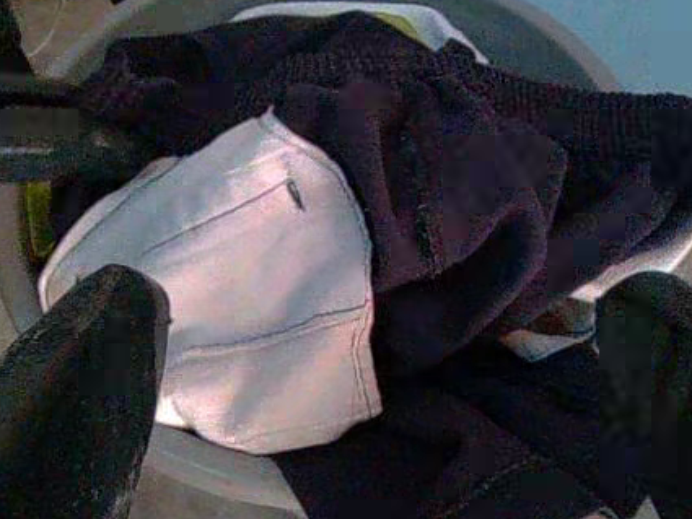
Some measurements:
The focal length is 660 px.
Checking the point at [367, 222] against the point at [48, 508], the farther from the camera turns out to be the point at [367, 222].
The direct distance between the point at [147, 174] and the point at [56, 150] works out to 35 mm.
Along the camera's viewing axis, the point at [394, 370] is 231 mm out.
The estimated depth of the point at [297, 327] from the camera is 221 mm.
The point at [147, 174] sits 266 mm from the camera.
